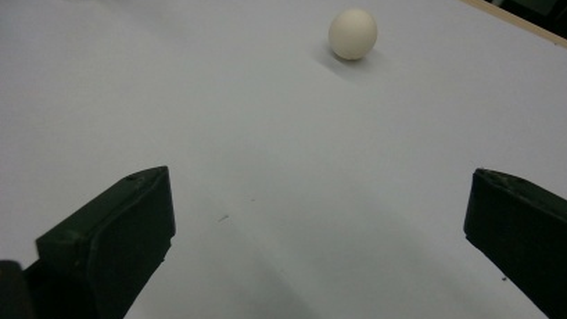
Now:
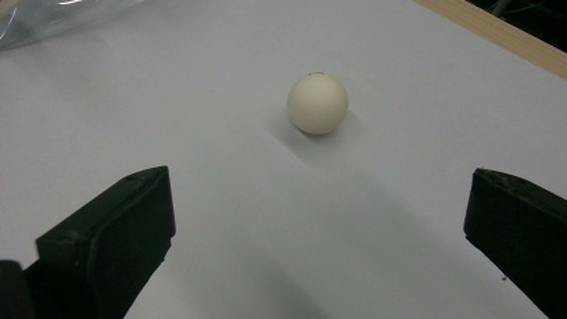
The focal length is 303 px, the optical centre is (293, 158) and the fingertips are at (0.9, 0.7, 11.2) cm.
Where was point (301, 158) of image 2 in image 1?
[338, 81]
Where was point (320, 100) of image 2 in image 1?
[356, 27]
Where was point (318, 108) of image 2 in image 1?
[355, 32]
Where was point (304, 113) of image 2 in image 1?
[343, 36]
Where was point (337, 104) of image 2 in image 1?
[369, 32]
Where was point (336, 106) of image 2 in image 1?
[368, 31]
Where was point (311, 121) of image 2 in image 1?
[348, 43]
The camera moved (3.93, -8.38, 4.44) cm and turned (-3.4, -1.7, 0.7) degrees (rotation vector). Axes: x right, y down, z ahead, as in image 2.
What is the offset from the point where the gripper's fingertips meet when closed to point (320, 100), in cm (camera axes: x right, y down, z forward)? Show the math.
Match in image 1: (356, 27)
Lens distortion: small
Corrected for the turn = (356, 27) rotated by (3.4, 1.7, -0.7) degrees = (366, 3)
Shift in y = 3 - 100 = -97 px
Pixels from centre = 3 - 158 = -155 px
Depth = (focal length · move down - pixels from centre · move ahead) / shift = (303 · (-8.38) - (-155) · 4.44) / (-97) = (-2539.14 - (-688.2)) / (-97) = -1850.94 / (-97) = 19.1 cm
Right of the camera = (x - centre x) · depth / focal length = (320 - 293) · 19.1 / 303 = 1.7 cm
Down from the camera = (y - centre y) · depth / focal length = (100 - 158) · 19.1 / 303 = -3.7 cm
Offset = (right, down, depth) - fingertips = (1.7, -3.7, 19.1) - (0.9, 0.7, 11.2) = (0.8, -4.4, 7.9) cm
Would the fingertips close on that exact spot? no
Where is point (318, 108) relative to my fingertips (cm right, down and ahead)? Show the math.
Match in image 1: (355, 32)
Lens distortion: small
Corrected for the turn = (355, 32) rotated by (3.4, 1.7, -0.7) degrees = (365, 9)
Shift in y = 9 - 108 = -99 px
Pixels from centre = 9 - 158 = -149 px
Depth = (focal length · move down - pixels from centre · move ahead) / shift = (303 · (-8.38) - (-149) · 4.44) / (-99) = (-2539.14 - (-661.56)) / (-99) = -1877.58 / (-99) = 19.0 cm
Right of the camera = (x - centre x) · depth / focal length = (318 - 293) · 19.0 / 303 = 1.6 cm
Down from the camera = (y - centre y) · depth / focal length = (108 - 158) · 19.0 / 303 = -3.1 cm
Offset = (right, down, depth) - fingertips = (1.6, -3.1, 19.0) - (0.9, 0.7, 11.2) = (0.7, -3.8, 7.8) cm
Would the fingertips close on that exact spot? no
